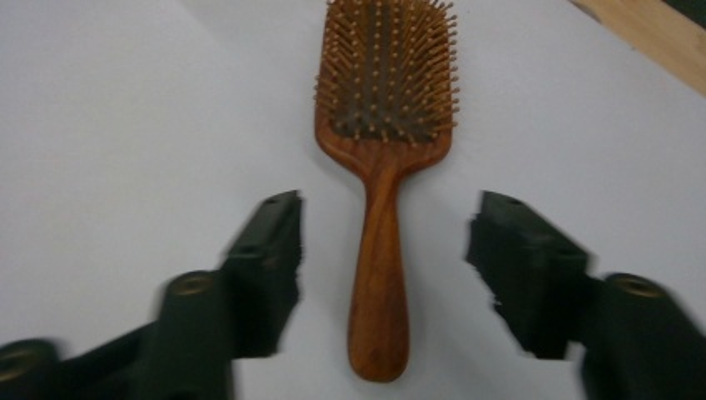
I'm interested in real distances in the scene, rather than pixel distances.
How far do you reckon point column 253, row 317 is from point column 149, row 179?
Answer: approx. 165 mm
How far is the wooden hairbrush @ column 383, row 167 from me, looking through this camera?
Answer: approx. 199 mm
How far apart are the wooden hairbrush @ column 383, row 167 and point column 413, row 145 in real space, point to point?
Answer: approx. 21 mm
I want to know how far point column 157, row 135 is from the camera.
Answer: approx. 213 mm
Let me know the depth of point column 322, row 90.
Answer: approx. 211 mm
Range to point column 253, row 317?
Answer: approx. 74 mm
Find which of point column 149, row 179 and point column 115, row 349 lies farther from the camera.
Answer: point column 149, row 179
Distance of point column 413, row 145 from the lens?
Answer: approx. 202 mm
